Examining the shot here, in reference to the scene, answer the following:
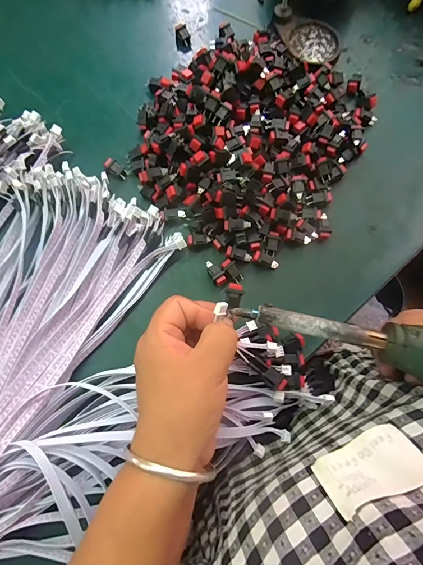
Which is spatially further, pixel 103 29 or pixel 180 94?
pixel 103 29

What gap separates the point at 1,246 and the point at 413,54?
50.7cm

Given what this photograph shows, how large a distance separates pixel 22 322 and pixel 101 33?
350mm

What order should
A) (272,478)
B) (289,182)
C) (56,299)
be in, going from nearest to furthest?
(272,478)
(56,299)
(289,182)

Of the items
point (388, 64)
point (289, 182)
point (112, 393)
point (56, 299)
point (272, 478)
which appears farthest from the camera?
point (388, 64)

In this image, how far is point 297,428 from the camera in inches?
11.80

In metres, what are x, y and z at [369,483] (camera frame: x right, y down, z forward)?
(0.087, 0.110, 0.185)

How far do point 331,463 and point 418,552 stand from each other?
0.194 ft

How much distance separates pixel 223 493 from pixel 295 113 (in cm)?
36.4

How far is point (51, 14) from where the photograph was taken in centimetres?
40.9

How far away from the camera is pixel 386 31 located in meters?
0.410

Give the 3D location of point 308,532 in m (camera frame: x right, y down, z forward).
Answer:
(0.051, 0.132, 0.179)

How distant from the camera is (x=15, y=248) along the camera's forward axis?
1.077 feet

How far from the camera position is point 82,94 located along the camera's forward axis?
0.388 metres

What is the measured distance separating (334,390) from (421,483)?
130 millimetres

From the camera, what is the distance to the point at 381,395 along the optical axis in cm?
25.6

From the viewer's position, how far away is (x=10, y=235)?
33.2 centimetres

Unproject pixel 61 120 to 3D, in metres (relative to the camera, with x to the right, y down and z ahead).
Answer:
(-0.167, -0.181, 0.378)

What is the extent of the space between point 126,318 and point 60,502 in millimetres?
151

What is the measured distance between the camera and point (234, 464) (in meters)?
0.298

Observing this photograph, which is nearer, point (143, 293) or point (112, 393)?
point (112, 393)

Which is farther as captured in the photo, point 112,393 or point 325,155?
point 325,155

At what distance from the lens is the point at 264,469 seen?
0.270 metres
